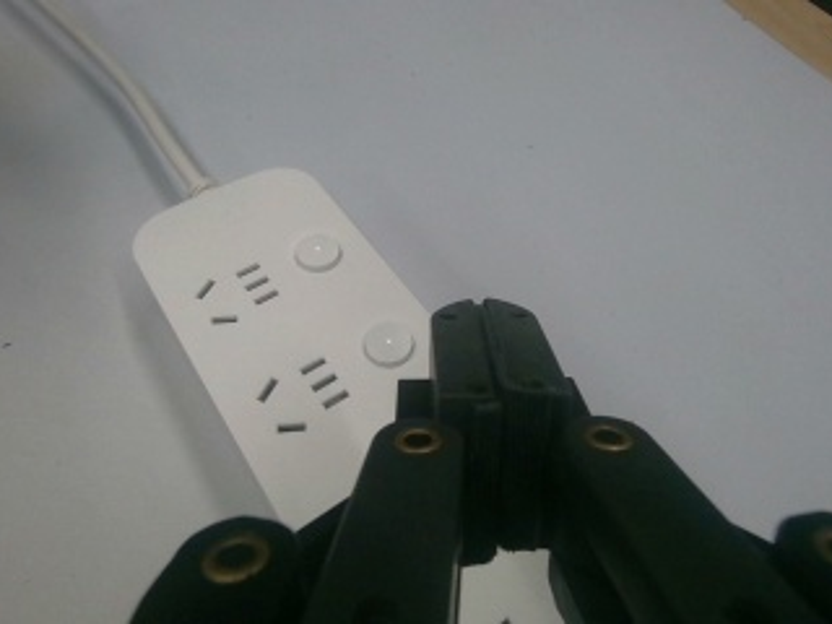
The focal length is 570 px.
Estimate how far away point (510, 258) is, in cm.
23.0
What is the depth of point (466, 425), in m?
0.08
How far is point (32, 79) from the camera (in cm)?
27.5
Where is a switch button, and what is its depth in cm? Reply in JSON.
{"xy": [388, 344], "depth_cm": 16.7}
